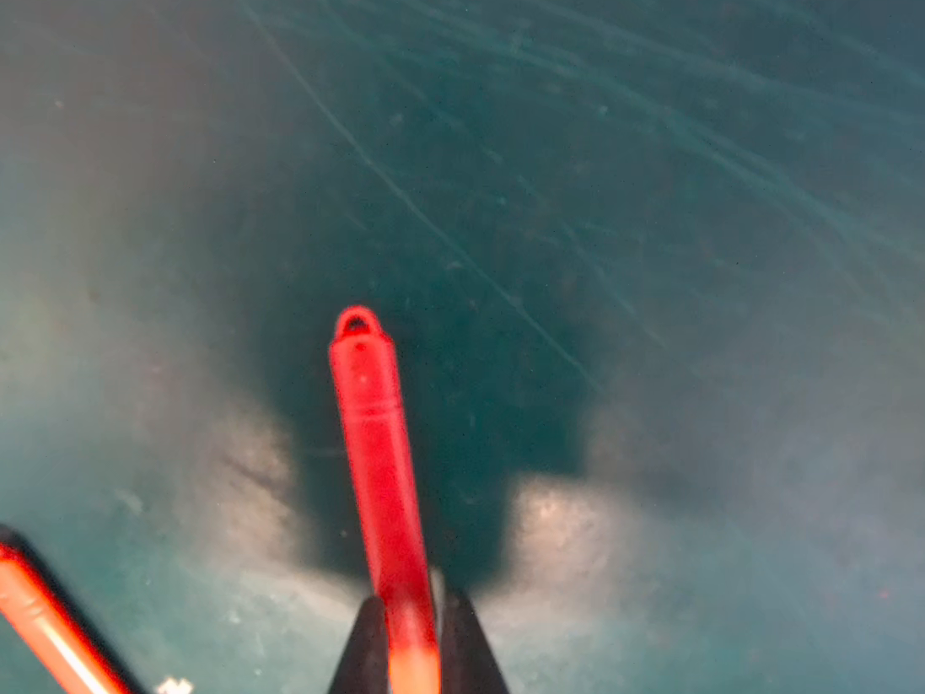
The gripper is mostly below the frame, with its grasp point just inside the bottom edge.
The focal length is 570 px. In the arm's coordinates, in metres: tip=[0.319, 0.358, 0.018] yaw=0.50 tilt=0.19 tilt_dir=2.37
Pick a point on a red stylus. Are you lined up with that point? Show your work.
Red stylus: pixel (376, 433)
Spot straight below the gripper: (406, 635)
Error right in the picture ≈ -0.005 m
Error up in the picture ≈ 0.037 m
Picture right, in the arm's axes = (cos(yaw), sin(yaw)) = (cos(0.50), sin(0.50)) = (0.878, 0.479)
Picture up, in the arm's axes = (-sin(yaw), cos(yaw)) = (-0.479, 0.878)
Move = error right · picture right + error up · picture up = -0.005 · (0.878, 0.479) + 0.037 · (-0.479, 0.878) = (-0.022, 0.030) m
Target = tip + move = (0.319, 0.358) + (-0.022, 0.030) = (0.297, 0.388) m
Distance to move = √((-0.022)² + 0.030²) = 0.037 m
Lined up (within 0.02 m)? 0.037 ≥ 0.02, so no
